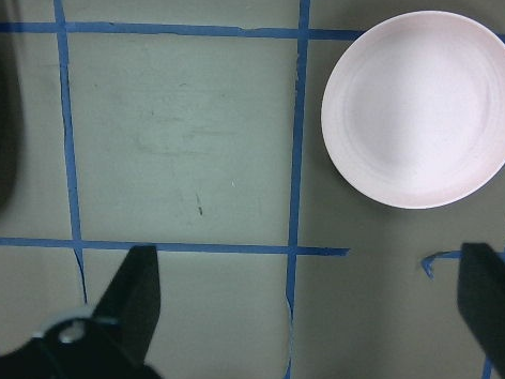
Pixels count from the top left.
The left/right gap between the gripper fingers and the plate seen at 424,99 measures 13 cm right.
Moving straight along its axis, the tool tip reaches the level of the plate seen at 424,99 after 36 cm.
